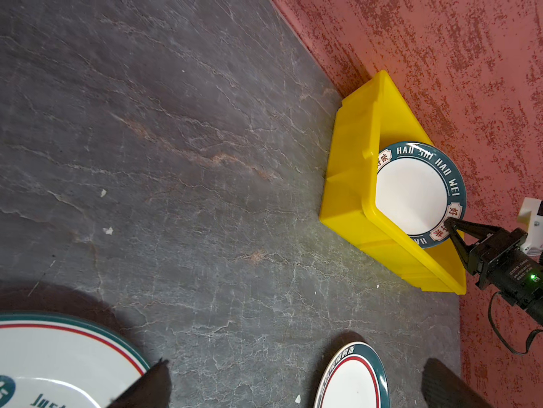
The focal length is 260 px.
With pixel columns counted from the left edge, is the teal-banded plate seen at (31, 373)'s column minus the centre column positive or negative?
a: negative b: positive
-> a: negative
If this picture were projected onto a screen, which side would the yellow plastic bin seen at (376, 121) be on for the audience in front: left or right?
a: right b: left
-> a: right
